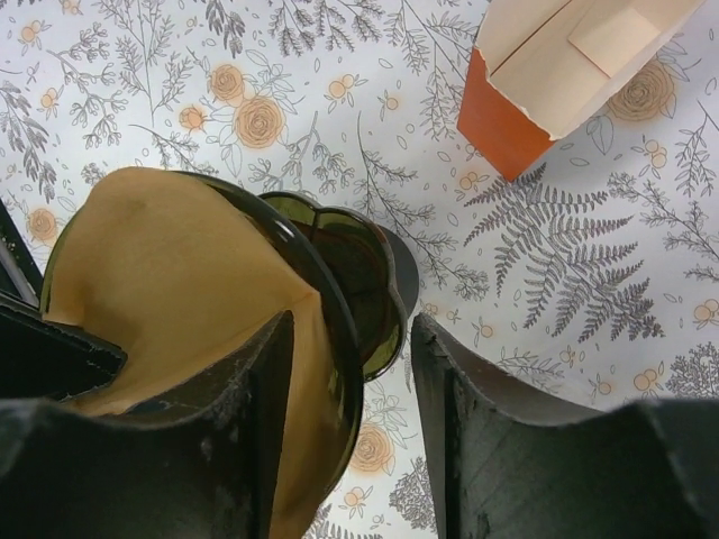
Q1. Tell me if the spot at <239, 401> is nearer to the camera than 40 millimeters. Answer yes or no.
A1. No.

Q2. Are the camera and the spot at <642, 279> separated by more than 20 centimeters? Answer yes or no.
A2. Yes.

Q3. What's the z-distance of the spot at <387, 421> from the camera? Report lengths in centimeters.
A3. 33.1 centimeters.

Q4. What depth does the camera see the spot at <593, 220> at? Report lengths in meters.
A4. 0.298 meters.

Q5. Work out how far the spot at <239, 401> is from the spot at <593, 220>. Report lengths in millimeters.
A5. 288 millimeters.

